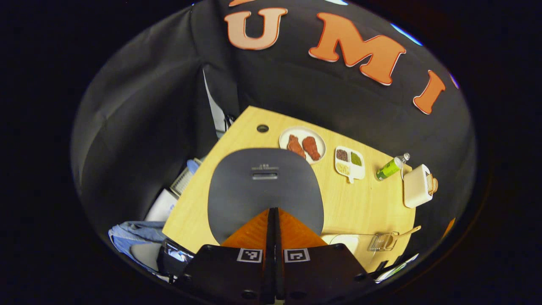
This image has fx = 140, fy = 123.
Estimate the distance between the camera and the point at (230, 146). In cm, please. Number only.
56.3

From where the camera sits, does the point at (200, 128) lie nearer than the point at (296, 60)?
no

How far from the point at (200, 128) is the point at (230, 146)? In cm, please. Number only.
65.8

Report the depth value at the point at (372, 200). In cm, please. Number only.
42.7

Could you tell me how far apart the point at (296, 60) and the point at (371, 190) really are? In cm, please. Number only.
70.5

